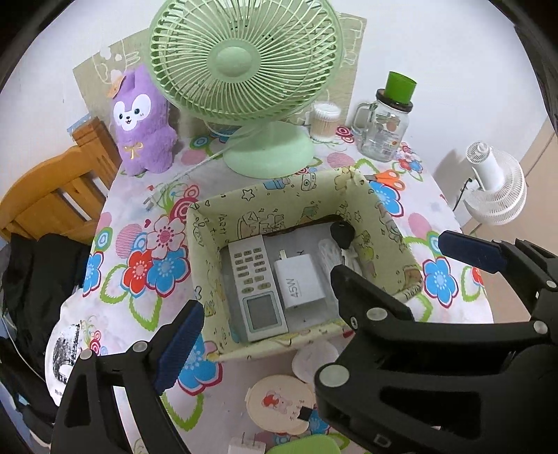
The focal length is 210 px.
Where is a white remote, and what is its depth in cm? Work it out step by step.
Position in the image: (258, 297)
Opposite edges: (237, 293), (275, 283)
Apparent size = √((275 - 237)² + (293 - 283)²) = 39 px
Actual size ≈ 4.4 cm
Distance = focal length · actual size / apparent size = 210 · 4.4 / 39 = 23.7 cm
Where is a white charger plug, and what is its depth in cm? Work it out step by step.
Position in the image: (297, 276)
Opposite edges: (291, 257), (305, 303)
Apparent size = √((305 - 291)² + (303 - 257)²) = 48 px
Actual size ≈ 5.5 cm
Distance = focal length · actual size / apparent size = 210 · 5.5 / 48 = 24.1 cm
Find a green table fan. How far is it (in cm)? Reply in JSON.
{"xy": [247, 63], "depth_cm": 14.8}
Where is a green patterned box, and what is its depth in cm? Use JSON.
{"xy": [281, 204], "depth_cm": 23.7}
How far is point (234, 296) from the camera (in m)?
0.237
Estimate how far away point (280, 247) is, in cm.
28.2
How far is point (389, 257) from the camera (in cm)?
20.6
